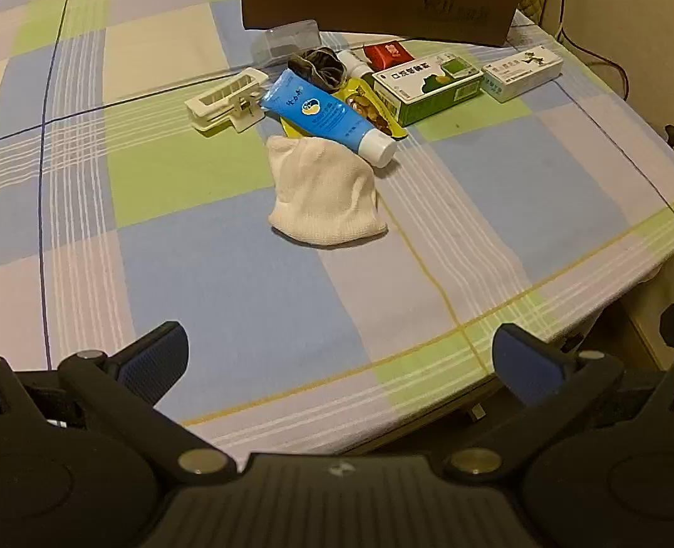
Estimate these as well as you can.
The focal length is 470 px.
How much distance separates the camera from the surface at x=510, y=291 (cm)?
=> 35.1cm
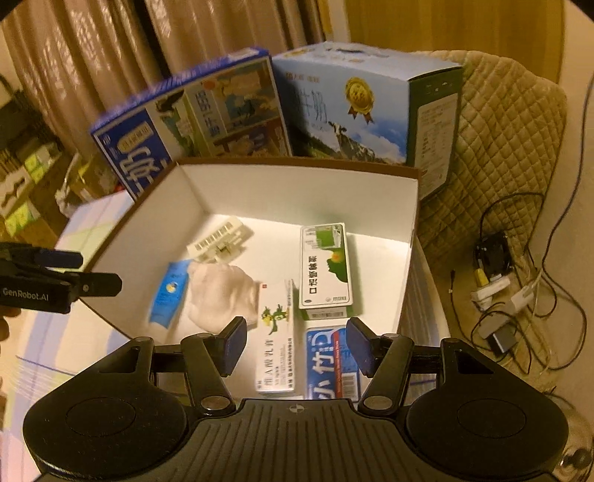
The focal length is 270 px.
How much distance separates the camera from the surface at x=498, y=330 (cm)?
=> 48.3cm
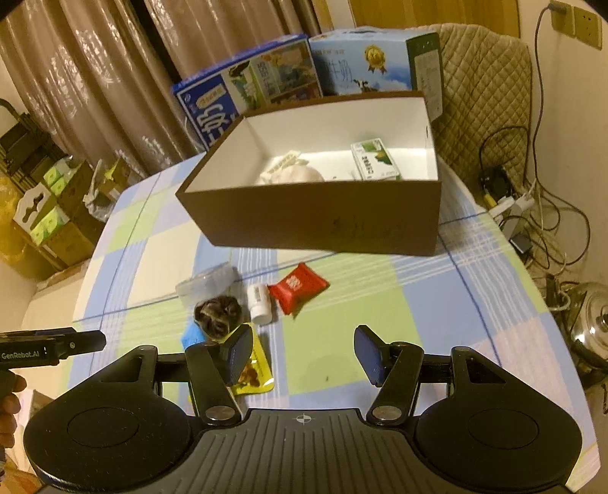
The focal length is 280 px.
How much distance separates the camera from the surface at x=271, y=368 (cm)?
=> 30.6cm
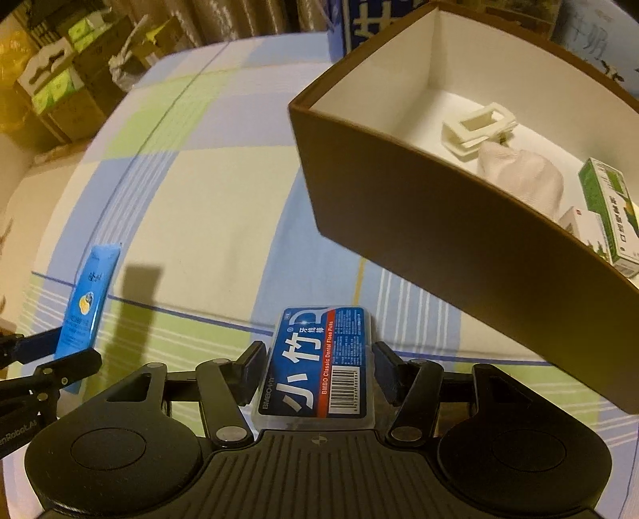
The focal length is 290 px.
How much distance separates the camera from the surface at x=206, y=347 (cm)?
=> 20.5cm
